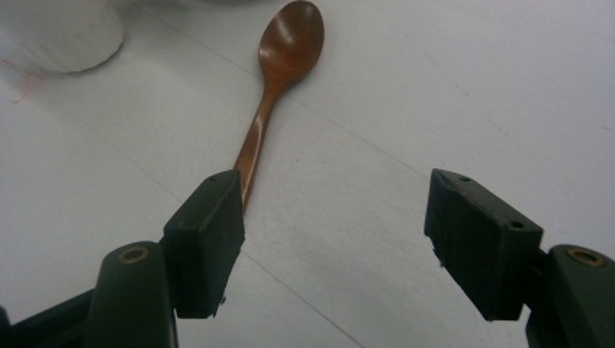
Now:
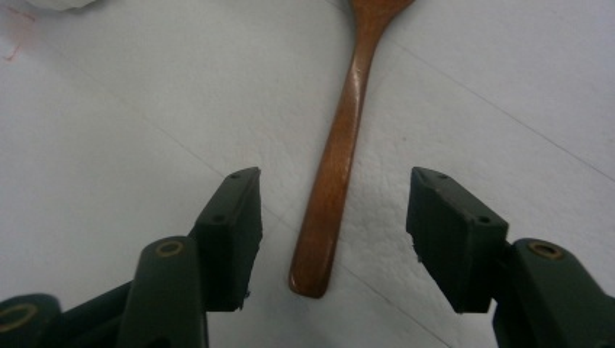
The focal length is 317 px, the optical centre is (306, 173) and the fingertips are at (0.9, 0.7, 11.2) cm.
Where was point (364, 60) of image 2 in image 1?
[267, 105]
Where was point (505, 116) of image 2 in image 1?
[370, 146]
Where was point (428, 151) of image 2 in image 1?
[314, 168]
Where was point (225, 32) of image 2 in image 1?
[178, 90]
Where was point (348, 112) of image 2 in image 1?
[254, 137]
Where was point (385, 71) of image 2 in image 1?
[286, 117]
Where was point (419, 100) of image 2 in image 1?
[309, 135]
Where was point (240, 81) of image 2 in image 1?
[183, 121]
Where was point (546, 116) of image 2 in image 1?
[398, 147]
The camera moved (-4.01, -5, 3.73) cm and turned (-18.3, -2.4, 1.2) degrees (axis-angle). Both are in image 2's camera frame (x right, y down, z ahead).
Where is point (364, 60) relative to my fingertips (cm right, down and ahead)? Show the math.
Match in image 1: (267, 105)
Lens distortion: small
Corrected for the turn = (267, 105) rotated by (18.3, 2.4, -1.2) degrees = (274, -12)
Parallax in x = 274 − 364 = -90 px
Pixels from centre = 274 − 306 = -32 px
Depth = (focal length × move right − pixels from centre × move ahead) / parallax = (317 × (-4.01) − (-32) × 3.73) / (-90) = (-1271.17 − (-119.36)) / (-90) = -1151.81 / (-90) = 12.8 cm
Right of the camera = (x − centre x) × depth / focal length = (364 − 306) × 12.8 / 317 = 2.3 cm
Down from the camera = (y − centre y) × depth / focal length = (60 − 173) × 12.8 / 317 = -4.6 cm
Offset = (right, down, depth) − fingertips = (2.3, -4.6, 12.8) − (0.9, 0.7, 11.2) = (1.4, -5.3, 1.6) cm
Would the fingertips close on that exact spot? no
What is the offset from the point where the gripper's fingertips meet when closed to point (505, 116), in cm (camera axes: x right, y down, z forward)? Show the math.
Match in image 1: (370, 146)
Lens distortion: small
Corrected for the turn = (370, 146) rotated by (18.3, 2.4, -1.2) degrees = (388, 35)
Parallax in x = 388 − 505 = -117 px
Pixels from centre = 388 − 306 = 82 px
Depth = (focal length × move right − pixels from centre × move ahead) / parallax = (317 × (-4.01) − 82 × 3.73) / (-117) = (-1271.17 − 305.86) / (-117) = -1577.03 / (-117) = 13.5 cm
Right of the camera = (x − centre x) × depth / focal length = (505 − 306) × 13.5 / 317 = 8.5 cm
Down from the camera = (y − centre y) × depth / focal length = (116 − 173) × 13.5 / 317 = -2.4 cm
Offset = (right, down, depth) − fingertips = (8.5, -2.4, 13.5) − (0.9, 0.7, 11.2) = (7.6, -3.1, 2.3) cm
Would the fingertips close on that exact spot? no
